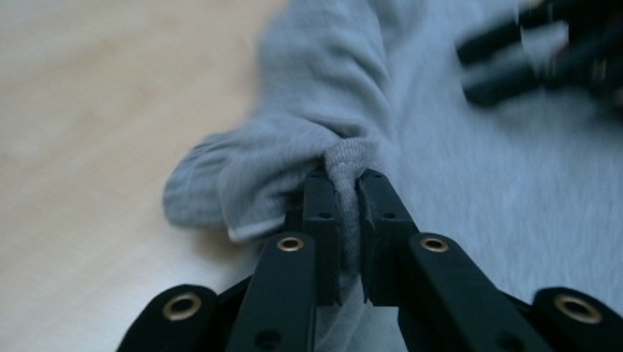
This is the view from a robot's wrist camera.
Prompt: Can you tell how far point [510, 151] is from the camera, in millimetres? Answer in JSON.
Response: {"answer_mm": 206}

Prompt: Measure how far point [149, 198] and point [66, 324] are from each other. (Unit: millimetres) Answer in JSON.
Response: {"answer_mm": 66}

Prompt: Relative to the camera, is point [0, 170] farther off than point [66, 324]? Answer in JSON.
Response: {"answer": true}

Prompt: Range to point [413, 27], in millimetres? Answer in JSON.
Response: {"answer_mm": 264}

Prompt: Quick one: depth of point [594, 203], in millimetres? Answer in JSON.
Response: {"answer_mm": 186}

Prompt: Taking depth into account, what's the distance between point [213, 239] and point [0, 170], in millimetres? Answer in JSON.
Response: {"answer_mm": 132}

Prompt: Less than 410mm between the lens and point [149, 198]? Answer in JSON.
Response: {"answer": true}

